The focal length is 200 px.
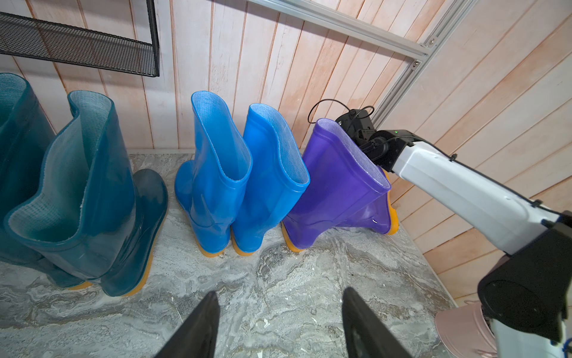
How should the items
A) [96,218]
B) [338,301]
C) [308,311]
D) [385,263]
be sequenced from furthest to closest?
1. [385,263]
2. [338,301]
3. [308,311]
4. [96,218]

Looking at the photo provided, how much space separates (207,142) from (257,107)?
0.345 feet

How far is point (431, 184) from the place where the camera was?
319 mm

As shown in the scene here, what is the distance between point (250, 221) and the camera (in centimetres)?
36.8

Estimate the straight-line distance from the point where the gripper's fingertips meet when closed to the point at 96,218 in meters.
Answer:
0.18

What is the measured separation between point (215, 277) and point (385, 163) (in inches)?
15.11

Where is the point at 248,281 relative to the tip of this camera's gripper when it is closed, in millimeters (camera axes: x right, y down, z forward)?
(-66, 141, 321)

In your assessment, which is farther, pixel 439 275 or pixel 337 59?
pixel 439 275

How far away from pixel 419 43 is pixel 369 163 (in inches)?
21.55

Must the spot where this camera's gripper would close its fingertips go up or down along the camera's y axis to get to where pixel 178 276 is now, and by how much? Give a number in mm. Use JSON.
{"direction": "down", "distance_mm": 115}

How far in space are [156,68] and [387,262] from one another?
0.66 metres

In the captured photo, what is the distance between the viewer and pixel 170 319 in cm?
34.1

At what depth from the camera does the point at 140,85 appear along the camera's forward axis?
445 millimetres

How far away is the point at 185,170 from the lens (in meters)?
0.47

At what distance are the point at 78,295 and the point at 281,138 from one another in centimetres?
40.2

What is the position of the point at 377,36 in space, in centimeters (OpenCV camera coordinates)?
(25.5, -36.0, 52.6)

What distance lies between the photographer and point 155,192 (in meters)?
0.42

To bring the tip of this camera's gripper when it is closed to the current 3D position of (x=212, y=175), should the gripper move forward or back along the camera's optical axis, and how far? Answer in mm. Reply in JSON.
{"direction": "forward", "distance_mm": 163}

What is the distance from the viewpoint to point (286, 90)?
0.58 metres

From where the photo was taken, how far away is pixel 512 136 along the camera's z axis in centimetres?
49.4

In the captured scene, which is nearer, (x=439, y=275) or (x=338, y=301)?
(x=338, y=301)

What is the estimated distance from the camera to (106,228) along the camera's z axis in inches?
7.69

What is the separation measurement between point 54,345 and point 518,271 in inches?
24.61

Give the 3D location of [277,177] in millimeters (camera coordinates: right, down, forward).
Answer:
(-4, -7, 265)

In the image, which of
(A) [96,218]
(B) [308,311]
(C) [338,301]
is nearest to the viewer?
(A) [96,218]

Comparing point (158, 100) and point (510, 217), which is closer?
point (510, 217)

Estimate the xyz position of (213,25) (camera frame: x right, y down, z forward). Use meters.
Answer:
(-0.141, -0.309, 0.419)
